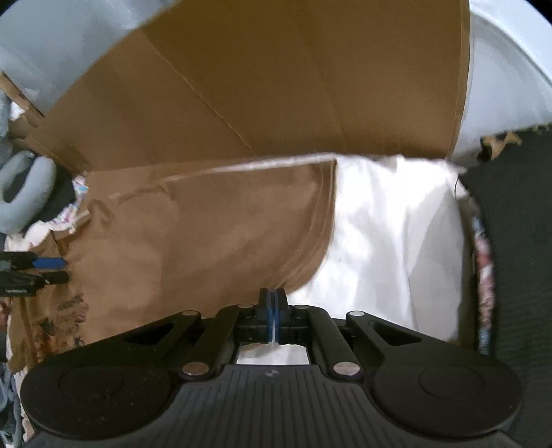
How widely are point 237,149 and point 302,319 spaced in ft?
0.91

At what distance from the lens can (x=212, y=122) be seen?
11.60 inches

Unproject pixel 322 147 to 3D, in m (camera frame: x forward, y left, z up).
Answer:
(0.265, -0.052, 0.091)

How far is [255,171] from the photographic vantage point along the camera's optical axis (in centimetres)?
27.1

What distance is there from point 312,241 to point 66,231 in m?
0.51

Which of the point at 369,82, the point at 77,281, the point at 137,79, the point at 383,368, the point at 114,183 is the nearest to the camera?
the point at 383,368

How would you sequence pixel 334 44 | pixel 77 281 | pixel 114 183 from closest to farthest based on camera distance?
pixel 334 44, pixel 77 281, pixel 114 183

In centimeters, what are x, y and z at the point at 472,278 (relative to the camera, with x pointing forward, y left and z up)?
(14.2, -14.2, -3.5)

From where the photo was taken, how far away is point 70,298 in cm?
31.3

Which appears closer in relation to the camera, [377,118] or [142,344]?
[142,344]

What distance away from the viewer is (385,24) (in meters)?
0.12

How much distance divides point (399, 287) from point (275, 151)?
0.689 feet

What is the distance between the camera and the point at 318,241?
216 millimetres

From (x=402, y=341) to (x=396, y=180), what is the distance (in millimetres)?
161

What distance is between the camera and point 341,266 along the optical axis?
7.88 inches

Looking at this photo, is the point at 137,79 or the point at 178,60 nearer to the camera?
the point at 178,60

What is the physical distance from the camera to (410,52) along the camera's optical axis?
0.446 ft

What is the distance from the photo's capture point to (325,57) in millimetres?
169

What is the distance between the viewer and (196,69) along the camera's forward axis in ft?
0.69

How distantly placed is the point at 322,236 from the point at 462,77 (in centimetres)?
18.2

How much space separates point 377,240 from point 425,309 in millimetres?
67

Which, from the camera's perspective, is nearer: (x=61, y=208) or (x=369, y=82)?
(x=369, y=82)

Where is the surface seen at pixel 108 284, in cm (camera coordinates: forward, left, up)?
(29.0, 22.6, -7.3)
